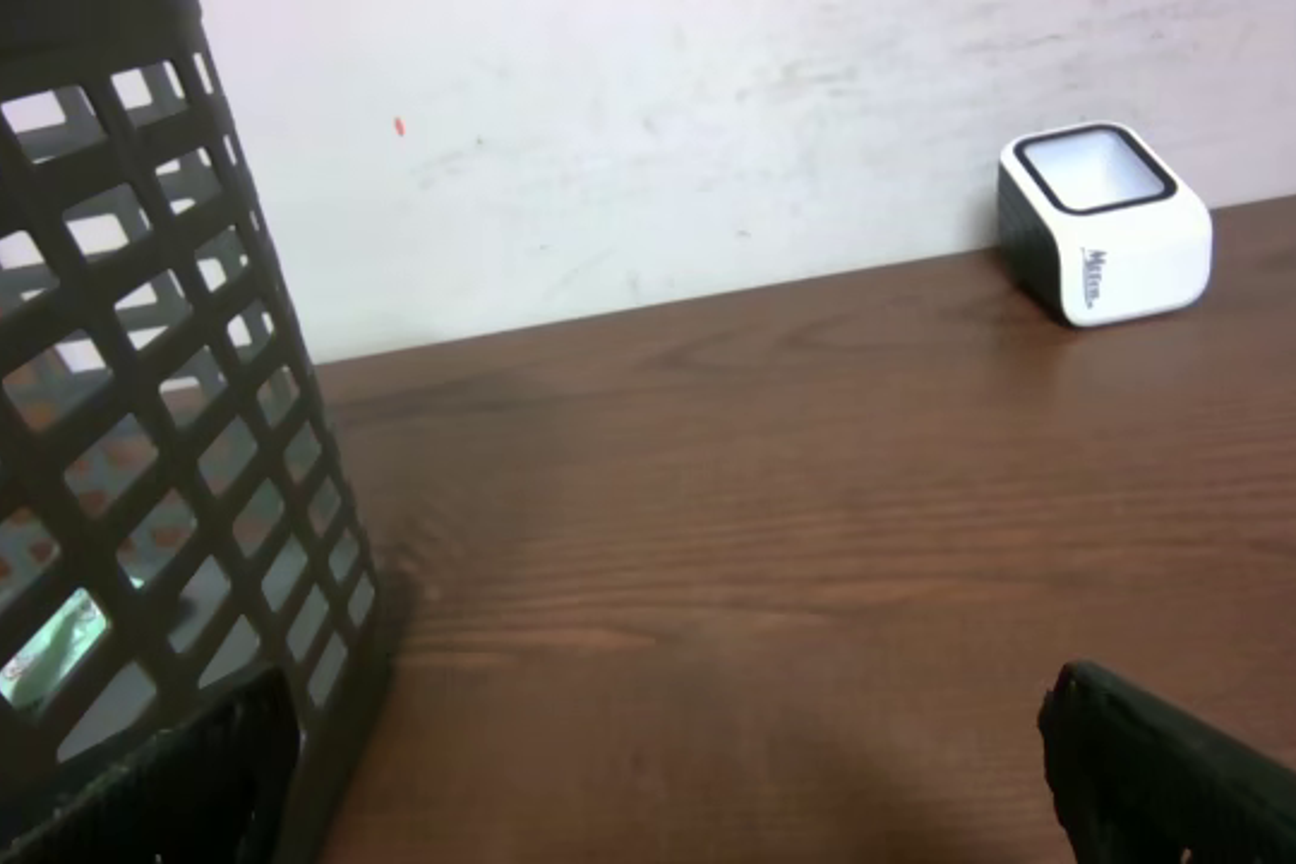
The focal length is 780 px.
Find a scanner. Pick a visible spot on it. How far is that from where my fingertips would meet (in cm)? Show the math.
Where the fingertips would meet: pixel (653, 709), depth ~ 9.5 cm
Scanner: pixel (1105, 226), depth ~ 43.9 cm
Ahead = object depth - fingertip depth = 43.9 - 9.5 = 34.4 cm
Right of the fingertips ~ 25.2 cm
Down from the fingertips ~ -15.1 cm
Distance = sqrt(ahead**2 + right**2 + down**2) = sqrt(34.4**2 + 25.2**2 + (-15.1)**2) = 45.2 cm
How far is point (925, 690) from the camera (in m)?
0.278
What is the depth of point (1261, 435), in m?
0.357
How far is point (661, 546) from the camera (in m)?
0.372
